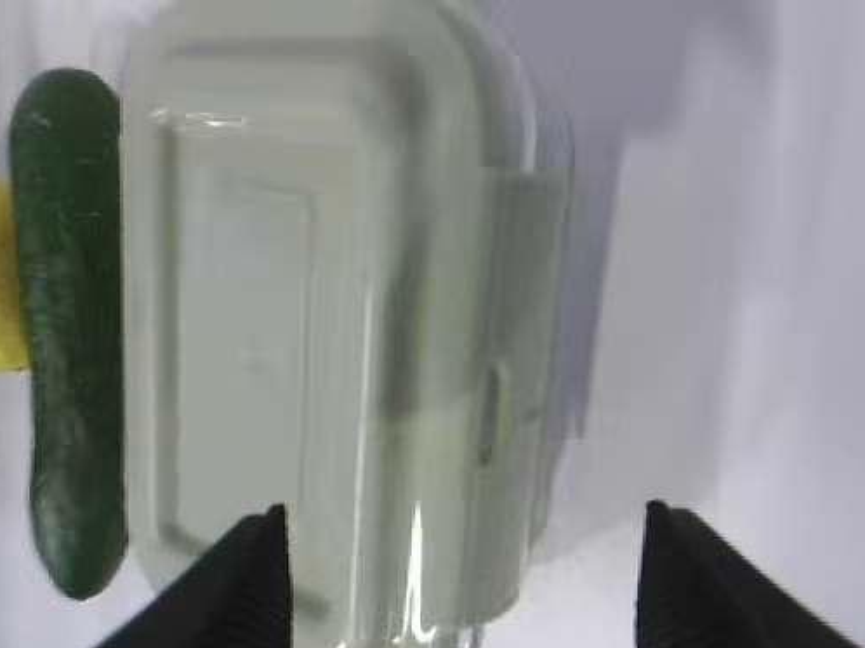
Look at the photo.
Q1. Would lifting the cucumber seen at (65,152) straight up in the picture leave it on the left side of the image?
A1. Yes

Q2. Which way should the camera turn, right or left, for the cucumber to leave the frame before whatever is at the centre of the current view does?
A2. Right

